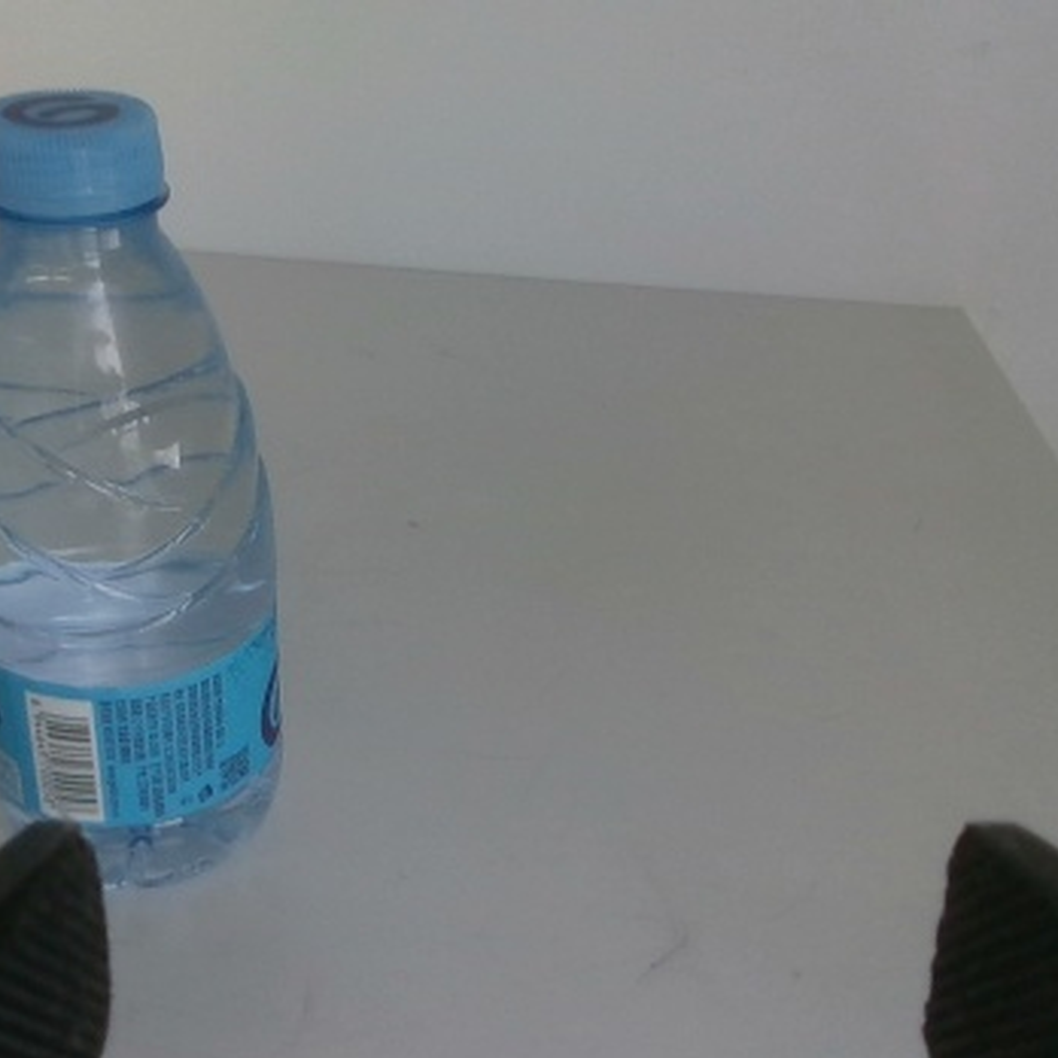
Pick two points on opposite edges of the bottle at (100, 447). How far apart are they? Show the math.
Actual span ≈ 16.2 cm
Opposite edges: (60, 92), (150, 884)
Span in pixels = √((150 − 60)² + (884 − 92)²) = 797 px
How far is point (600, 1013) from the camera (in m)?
0.277
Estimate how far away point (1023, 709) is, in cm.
37.1
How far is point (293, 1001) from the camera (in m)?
0.275
